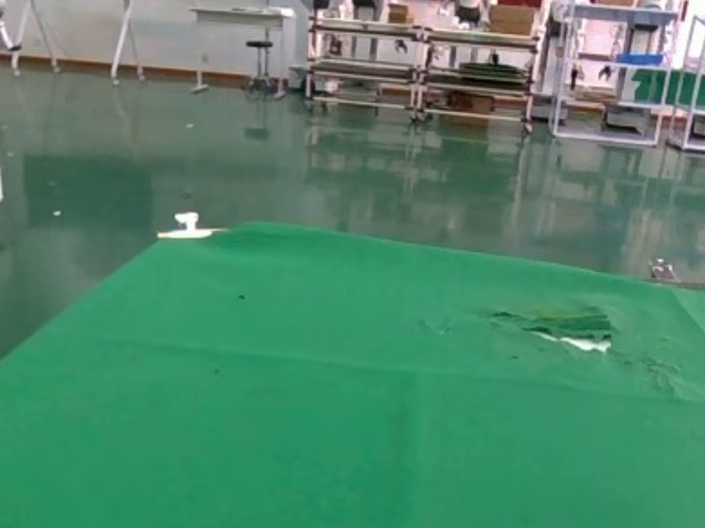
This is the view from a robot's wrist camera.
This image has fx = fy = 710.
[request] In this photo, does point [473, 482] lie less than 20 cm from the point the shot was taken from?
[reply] no
